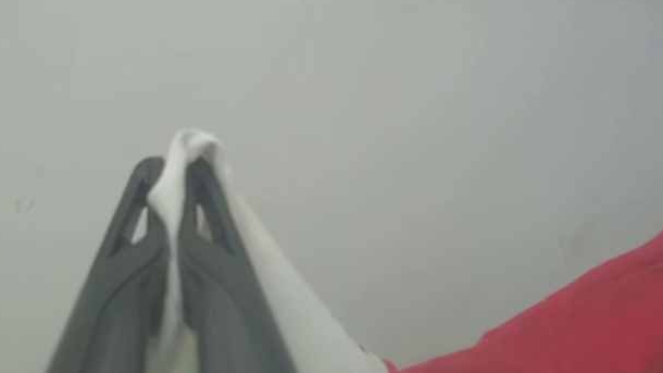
Which is more close to camera, the spot at (157, 36) or the spot at (466, 71)?
The spot at (157, 36).

What distance is the spot at (140, 9) from the camera at? A rough figure will do.
48 cm.

The spot at (128, 66) vs the spot at (424, 59), which is nearer the lens?
The spot at (128, 66).

What depth does the camera see the spot at (448, 42) at? A rough figure will do.
67 cm.

Estimate the distance between the camera and the spot at (15, 308). A rough figure will do.
48 cm.

What's the distance between the spot at (15, 308) and the spot at (140, 9)? A rough figure will do.
33 cm.

